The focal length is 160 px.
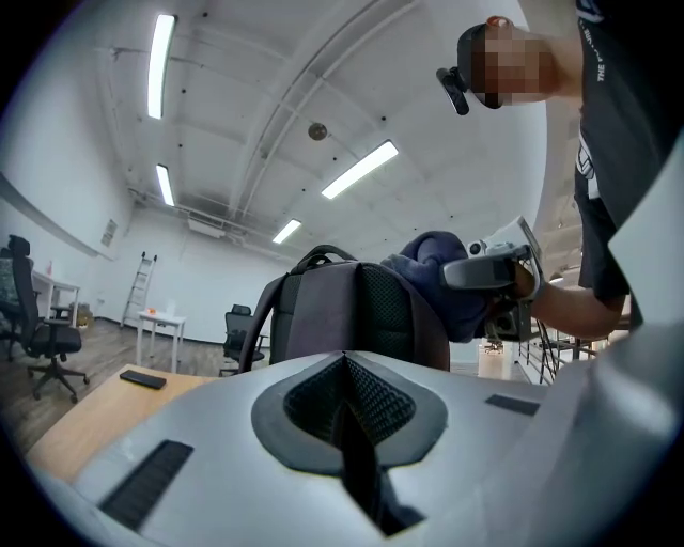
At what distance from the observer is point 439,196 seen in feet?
10.203

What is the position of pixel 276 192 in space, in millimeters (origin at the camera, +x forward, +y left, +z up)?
(3326, 1529, 1845)

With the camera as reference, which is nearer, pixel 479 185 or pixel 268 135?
pixel 268 135

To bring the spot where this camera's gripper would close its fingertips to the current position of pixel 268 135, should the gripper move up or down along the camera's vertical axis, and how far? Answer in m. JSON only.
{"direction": "up", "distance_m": 2.203}

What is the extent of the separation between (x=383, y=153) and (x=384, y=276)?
1.999 m

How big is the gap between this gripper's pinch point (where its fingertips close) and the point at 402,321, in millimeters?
50

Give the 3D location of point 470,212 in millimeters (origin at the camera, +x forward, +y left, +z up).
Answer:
(3326, -3214, 1552)

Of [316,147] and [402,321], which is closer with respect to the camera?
[402,321]

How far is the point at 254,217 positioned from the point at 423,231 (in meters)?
4.959

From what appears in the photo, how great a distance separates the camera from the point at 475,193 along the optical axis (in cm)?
278.1

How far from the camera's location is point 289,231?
328.6 centimetres

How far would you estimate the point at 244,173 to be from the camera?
2.467 metres

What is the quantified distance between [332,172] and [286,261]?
3.097 metres

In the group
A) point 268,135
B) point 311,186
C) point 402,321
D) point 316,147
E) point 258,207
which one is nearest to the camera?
point 402,321

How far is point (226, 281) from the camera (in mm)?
3821

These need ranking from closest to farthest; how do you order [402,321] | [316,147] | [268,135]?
[402,321]
[268,135]
[316,147]

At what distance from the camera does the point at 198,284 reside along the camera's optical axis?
3.324 metres

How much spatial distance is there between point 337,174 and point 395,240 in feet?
9.868

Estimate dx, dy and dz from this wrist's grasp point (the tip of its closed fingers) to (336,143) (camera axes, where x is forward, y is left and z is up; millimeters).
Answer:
(2108, 124, 2166)

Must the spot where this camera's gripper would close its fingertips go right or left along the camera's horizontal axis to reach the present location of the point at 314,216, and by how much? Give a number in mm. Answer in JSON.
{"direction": "left", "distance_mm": 783}

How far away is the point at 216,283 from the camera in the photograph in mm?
3639

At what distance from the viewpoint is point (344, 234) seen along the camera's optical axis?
506.2cm

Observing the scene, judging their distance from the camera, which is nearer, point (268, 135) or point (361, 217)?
point (268, 135)

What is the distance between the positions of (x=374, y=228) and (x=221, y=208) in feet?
13.932

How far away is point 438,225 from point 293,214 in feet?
13.260

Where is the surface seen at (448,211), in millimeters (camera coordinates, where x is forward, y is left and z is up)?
(3482, -2615, 1559)

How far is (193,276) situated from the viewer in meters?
3.279
